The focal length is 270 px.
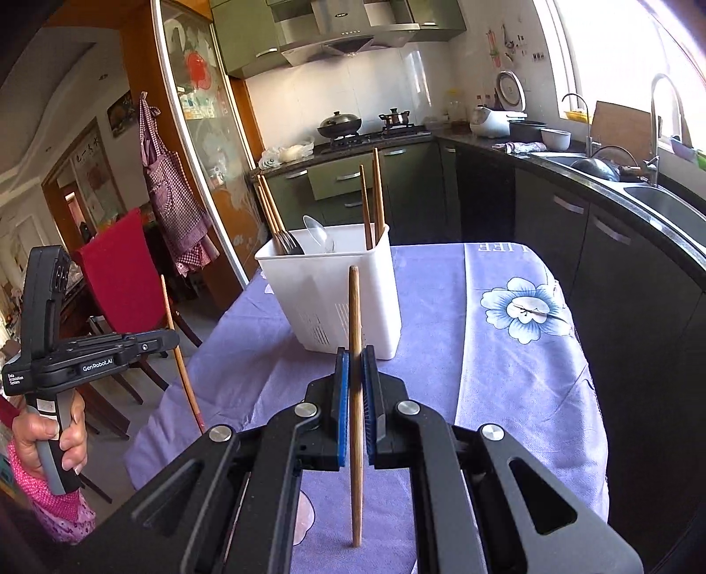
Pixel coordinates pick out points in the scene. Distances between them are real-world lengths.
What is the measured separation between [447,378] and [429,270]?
224mm

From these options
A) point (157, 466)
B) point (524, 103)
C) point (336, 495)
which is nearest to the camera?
point (336, 495)

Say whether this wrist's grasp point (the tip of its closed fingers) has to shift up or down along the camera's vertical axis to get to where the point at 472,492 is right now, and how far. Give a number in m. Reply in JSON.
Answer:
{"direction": "down", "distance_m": 0.019}

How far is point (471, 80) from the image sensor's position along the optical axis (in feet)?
4.79

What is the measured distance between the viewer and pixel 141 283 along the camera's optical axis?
103.9 cm

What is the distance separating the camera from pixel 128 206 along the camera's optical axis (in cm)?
213.7

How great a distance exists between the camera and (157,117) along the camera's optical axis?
0.89 meters

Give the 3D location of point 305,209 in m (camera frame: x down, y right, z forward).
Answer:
(-0.556, -0.309, 1.778)

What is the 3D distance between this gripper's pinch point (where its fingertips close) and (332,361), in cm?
23.1

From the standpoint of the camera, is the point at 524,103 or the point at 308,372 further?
the point at 524,103

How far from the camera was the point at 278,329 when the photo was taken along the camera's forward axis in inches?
16.97

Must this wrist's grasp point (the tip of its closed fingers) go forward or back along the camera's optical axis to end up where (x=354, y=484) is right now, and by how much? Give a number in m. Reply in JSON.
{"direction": "back", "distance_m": 0.028}

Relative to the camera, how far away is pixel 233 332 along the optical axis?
0.45 metres

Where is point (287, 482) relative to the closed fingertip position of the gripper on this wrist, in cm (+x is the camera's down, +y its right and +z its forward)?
(1.1, -1.7, -7.5)

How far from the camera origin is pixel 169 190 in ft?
3.41

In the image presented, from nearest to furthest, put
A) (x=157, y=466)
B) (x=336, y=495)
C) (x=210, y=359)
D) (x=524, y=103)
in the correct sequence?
(x=336, y=495), (x=157, y=466), (x=210, y=359), (x=524, y=103)

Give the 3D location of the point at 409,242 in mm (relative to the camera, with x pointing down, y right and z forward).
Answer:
(-361, 437, 1966)

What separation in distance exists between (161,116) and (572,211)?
1.72 metres

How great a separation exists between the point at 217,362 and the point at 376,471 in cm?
30.4

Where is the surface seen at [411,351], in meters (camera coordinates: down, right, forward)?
(0.076, 0.077, 0.334)

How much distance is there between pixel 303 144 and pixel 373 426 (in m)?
2.10

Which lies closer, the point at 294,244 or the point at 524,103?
the point at 294,244

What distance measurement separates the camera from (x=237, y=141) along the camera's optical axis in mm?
1561

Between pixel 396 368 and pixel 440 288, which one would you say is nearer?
pixel 396 368

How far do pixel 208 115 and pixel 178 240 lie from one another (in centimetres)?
75.6

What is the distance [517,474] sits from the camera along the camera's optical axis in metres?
0.05

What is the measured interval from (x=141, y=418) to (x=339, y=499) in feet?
5.56
